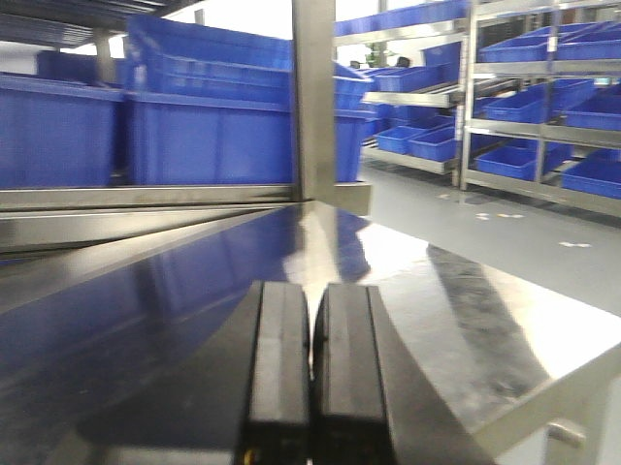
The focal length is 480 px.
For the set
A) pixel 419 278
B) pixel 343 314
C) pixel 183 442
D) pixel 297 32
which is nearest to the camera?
pixel 183 442

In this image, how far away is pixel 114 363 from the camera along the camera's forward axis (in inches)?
15.00

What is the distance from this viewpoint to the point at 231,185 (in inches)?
31.68

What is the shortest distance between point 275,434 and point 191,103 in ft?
2.387

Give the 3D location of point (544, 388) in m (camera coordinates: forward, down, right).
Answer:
(0.338, 0.125, 0.172)

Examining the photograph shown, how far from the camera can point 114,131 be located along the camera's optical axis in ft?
2.524

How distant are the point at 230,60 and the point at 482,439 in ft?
2.909

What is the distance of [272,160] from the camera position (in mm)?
812

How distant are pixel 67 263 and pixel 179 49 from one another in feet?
1.624

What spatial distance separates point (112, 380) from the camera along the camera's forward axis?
36.0 centimetres

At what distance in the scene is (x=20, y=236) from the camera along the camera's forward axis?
66.7 cm

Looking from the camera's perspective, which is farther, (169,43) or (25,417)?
(169,43)

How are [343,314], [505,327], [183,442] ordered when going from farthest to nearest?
[505,327] → [343,314] → [183,442]

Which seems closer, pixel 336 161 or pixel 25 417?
pixel 25 417

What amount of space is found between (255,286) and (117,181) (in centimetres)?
75.6

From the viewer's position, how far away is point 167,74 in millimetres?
729

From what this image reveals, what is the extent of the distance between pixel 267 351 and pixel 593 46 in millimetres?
3165

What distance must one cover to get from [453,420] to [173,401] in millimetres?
43

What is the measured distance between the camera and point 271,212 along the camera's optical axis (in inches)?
31.38

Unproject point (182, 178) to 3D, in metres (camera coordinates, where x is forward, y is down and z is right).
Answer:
(0.789, -0.053, -0.189)

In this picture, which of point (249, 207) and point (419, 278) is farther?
point (249, 207)

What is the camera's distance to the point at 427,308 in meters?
0.454

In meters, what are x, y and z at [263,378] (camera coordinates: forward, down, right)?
(0.080, 0.028, -0.006)
